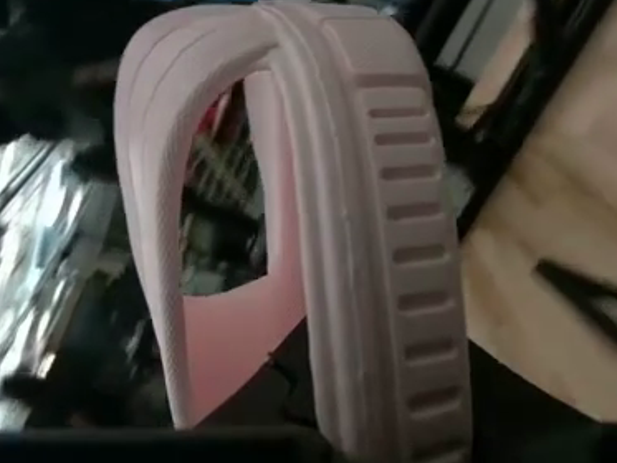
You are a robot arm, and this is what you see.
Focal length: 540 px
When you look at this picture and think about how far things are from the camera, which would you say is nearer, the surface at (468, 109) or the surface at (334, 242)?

surface at (334, 242)

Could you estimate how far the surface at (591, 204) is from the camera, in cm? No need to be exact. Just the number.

50

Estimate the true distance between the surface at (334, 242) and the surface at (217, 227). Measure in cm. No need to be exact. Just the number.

102

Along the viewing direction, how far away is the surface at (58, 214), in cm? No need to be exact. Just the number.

425

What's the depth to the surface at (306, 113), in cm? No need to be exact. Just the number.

7

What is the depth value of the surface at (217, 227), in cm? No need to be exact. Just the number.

107

